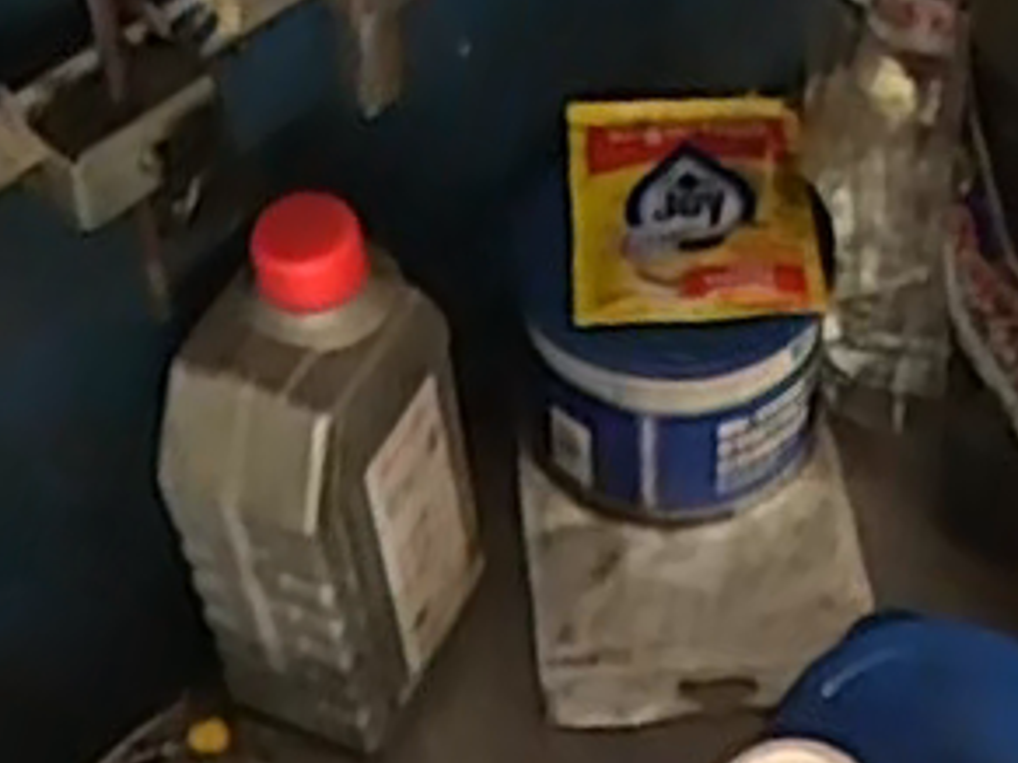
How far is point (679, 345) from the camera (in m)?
0.65
